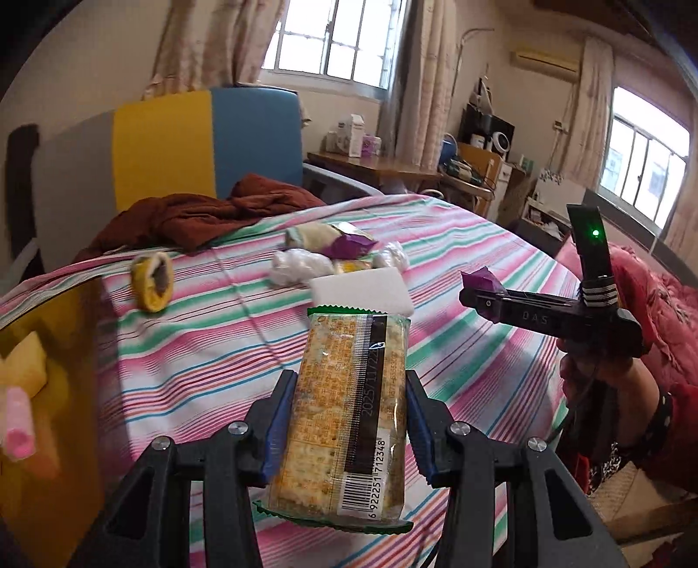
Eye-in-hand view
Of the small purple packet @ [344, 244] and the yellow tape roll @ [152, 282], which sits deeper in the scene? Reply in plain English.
Probably the small purple packet.
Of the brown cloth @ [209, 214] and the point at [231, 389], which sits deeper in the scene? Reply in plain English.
Probably the brown cloth @ [209, 214].
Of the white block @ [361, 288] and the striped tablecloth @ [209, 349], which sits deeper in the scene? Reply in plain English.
Probably the white block.
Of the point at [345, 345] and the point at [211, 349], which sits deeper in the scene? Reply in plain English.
Probably the point at [211, 349].
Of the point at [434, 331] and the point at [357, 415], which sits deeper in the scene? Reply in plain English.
Probably the point at [434, 331].
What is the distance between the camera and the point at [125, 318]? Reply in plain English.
Roughly 22.3 centimetres.
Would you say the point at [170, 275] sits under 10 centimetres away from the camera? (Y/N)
N
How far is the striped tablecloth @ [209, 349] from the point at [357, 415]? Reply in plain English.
17.1 centimetres or so.
